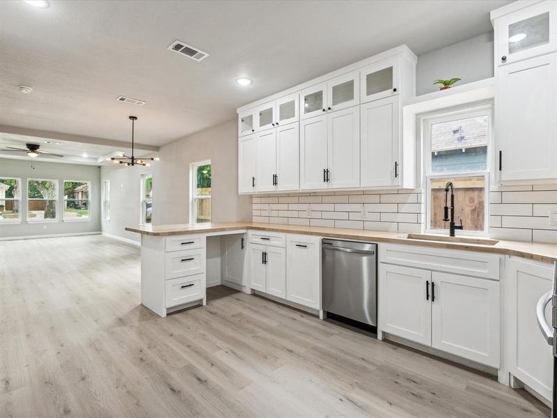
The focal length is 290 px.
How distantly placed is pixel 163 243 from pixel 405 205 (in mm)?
2573

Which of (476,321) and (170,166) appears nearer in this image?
(476,321)

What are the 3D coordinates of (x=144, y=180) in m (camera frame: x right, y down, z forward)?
(-3.82, -0.80, 8.16)

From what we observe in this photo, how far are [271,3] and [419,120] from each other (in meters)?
1.79

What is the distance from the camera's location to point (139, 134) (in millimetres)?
5969

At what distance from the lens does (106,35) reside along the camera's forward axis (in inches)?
96.7

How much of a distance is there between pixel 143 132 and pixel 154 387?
518cm

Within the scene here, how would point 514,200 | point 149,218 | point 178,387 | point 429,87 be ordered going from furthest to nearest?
point 149,218, point 429,87, point 514,200, point 178,387

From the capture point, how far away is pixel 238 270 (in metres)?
4.00

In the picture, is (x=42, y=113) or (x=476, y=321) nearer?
(x=476, y=321)

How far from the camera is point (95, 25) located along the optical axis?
2.31 metres

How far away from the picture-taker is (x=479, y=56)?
2490mm

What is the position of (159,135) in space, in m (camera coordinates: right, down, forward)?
(-2.53, -1.57, 6.11)

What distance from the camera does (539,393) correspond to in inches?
65.3

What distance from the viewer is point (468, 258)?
2053 mm

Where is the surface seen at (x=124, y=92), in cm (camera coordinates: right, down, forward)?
(-199, -151, 372)

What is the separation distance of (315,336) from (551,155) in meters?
2.26

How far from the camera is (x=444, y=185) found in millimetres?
2814

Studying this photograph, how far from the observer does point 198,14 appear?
2201 millimetres

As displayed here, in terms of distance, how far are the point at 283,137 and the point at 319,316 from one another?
7.19 feet

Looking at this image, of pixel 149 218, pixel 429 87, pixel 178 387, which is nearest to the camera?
pixel 178 387

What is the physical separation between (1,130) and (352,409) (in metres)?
6.91

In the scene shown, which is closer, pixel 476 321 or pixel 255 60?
pixel 476 321
